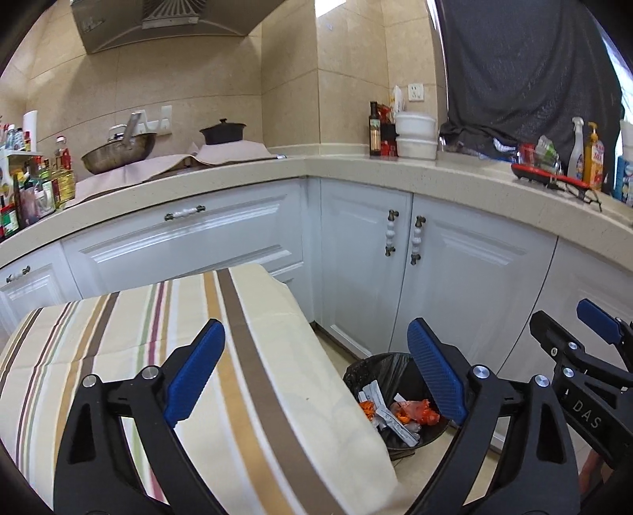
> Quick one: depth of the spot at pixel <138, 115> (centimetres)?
Maybe 40cm.
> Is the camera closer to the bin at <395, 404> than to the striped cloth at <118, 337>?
No.
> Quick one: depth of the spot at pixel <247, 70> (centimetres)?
Its depth is about 99cm.
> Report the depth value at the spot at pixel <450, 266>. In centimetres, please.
Approximately 49cm.
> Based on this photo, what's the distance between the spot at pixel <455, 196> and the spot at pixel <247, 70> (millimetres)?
Around 1230mm, point to point.
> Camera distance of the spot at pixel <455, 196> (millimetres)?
It's 409mm away.
